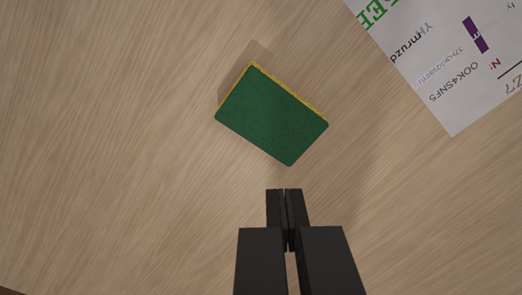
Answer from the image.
Gripper aimed at the surface at (301, 133), within 0.7 in?
no
Gripper aimed at the surface at (151, 27), within 2 in?
no
Please tell me the depth of the surface at (96, 177) as seen from the camera.
11.4 in
How far to the left or right of where the gripper is pointing is the sponge?
left by 0.1 in
Distance the end effector must still advance to draw level with the sponge?
4.2 in
is the surface at (96, 177) more right than the gripper fingers
no
